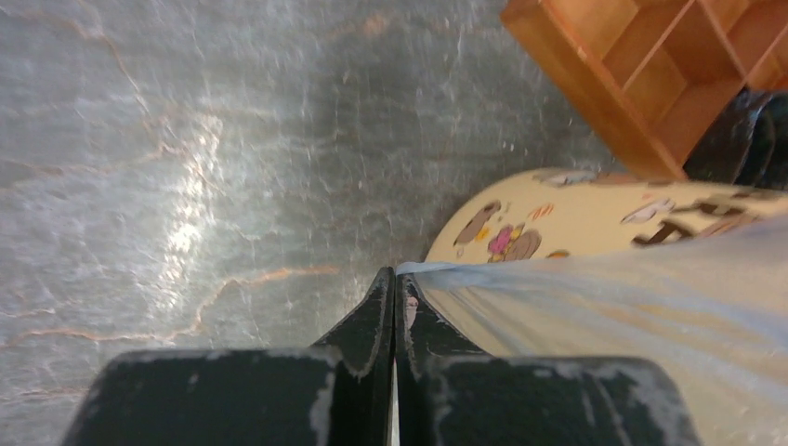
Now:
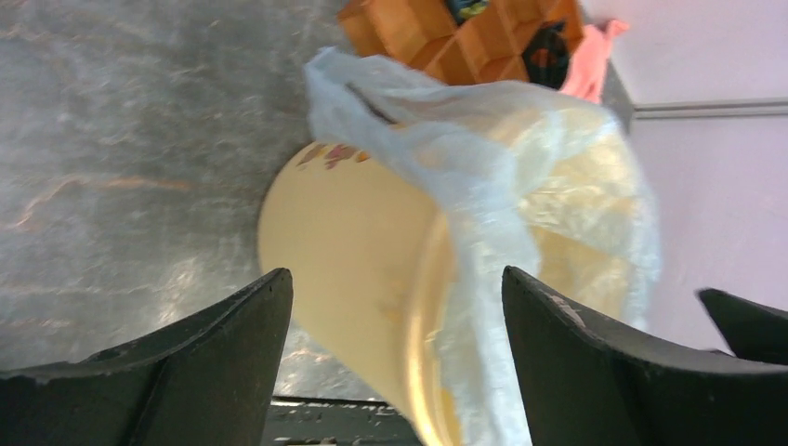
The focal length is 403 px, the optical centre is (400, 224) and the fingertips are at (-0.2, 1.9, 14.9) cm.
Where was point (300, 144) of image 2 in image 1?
[461, 197]
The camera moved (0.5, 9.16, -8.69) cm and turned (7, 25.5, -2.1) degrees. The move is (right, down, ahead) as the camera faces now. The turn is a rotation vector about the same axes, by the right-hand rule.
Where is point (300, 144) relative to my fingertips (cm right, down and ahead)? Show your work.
Match in image 1: (461, 197)
Lens distortion: small
With the camera's turn undone = (461, 197) rotated by (-7, -25.5, 2.1) degrees = (277, 246)
Disparity in y = 246 - 144 = 102 px
Pixels from centre = 246 - 224 = 22 px
Depth = (focal length * move down - pixels from centre * move ahead) / disparity = (403 * 9.16 - 22 * (-8.69)) / 102 = (3691.48 - (-191.18)) / 102 = 3882.66 / 102 = 38.1 cm
Right of the camera = (x - centre x) * depth / focal length = (300 - 400) * 38.1 / 403 = -9.5 cm
Down from the camera = (y - centre y) * depth / focal length = (144 - 224) * 38.1 / 403 = -7.6 cm
Offset = (right, down, depth) - fingertips = (-9.5, -7.6, 38.1) - (-0.2, 1.9, 14.9) = (-9.3, -9.5, 23.2) cm
Between the fingers? no
